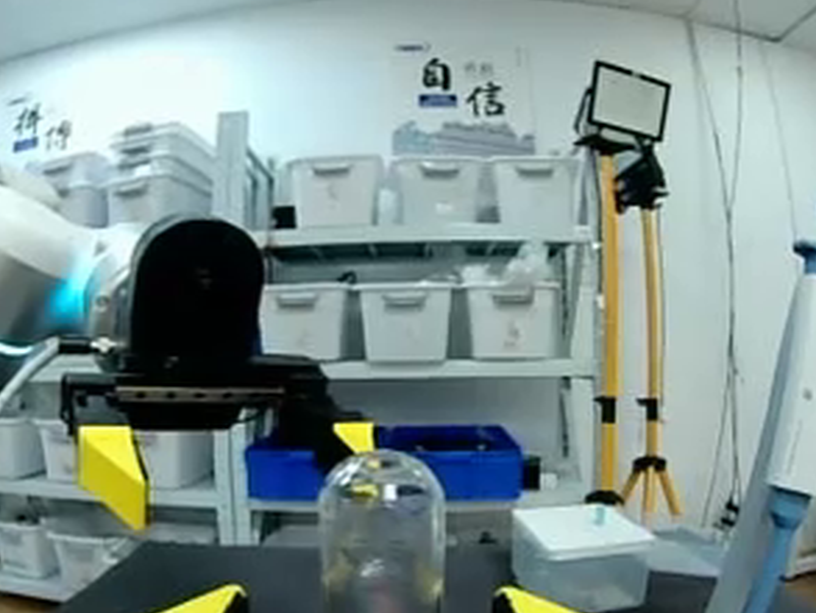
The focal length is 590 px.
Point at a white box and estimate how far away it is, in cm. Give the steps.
Location: (408, 310)
Opposite edges: (363, 321), (449, 321)
Size in pixels = 449 − 363 = 86 px
Physical size ≈ 25.2 cm
Depth = focal length × physical size / size in pixels = 590 × 25.2 / 86 = 172.9 cm
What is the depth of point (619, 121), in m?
1.505
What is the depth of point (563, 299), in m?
2.149
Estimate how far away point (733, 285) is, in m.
2.219
